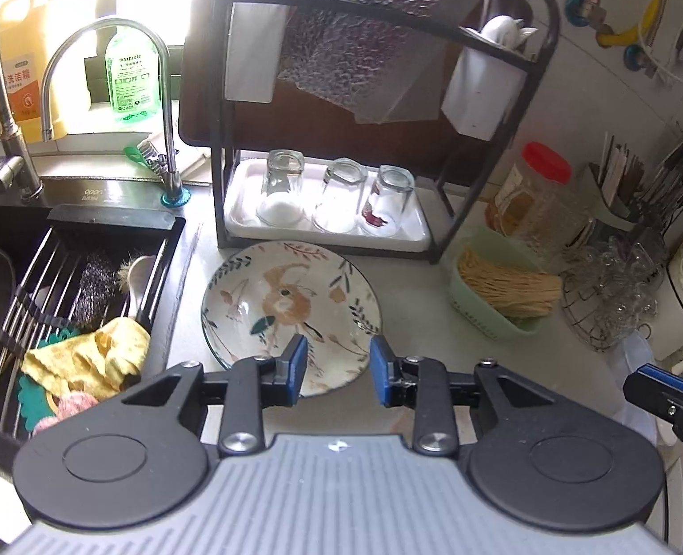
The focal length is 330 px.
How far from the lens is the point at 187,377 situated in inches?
3.36

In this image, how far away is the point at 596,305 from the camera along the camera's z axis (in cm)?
44.6

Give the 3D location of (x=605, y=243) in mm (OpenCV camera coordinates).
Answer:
(443, -52, 430)

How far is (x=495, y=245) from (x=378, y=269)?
6.72 inches

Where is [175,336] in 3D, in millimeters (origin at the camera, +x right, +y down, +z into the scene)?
(-175, 64, 320)

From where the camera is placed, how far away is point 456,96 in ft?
0.970

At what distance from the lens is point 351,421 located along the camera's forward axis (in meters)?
0.310

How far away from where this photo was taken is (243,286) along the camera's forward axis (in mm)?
367

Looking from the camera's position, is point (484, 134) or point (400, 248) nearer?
point (484, 134)

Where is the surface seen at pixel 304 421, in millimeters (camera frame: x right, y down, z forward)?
(-36, 139, 300)

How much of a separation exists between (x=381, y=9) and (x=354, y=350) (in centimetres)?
32.2

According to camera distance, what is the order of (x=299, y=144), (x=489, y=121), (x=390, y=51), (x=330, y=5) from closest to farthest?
1. (x=330, y=5)
2. (x=390, y=51)
3. (x=489, y=121)
4. (x=299, y=144)

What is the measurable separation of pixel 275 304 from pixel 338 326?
74 millimetres

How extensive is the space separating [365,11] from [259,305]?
1.003 ft

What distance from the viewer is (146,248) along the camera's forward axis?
40.5 centimetres

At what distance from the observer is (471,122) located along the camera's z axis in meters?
0.300

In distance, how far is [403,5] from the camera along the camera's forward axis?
201mm

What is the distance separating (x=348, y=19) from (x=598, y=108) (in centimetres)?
49.8

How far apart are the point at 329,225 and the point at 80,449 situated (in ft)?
1.350

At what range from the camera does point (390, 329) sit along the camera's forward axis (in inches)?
15.14

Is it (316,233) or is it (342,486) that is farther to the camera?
(316,233)

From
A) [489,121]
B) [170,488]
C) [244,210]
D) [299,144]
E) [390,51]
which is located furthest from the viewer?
[244,210]

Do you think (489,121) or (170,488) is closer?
(170,488)
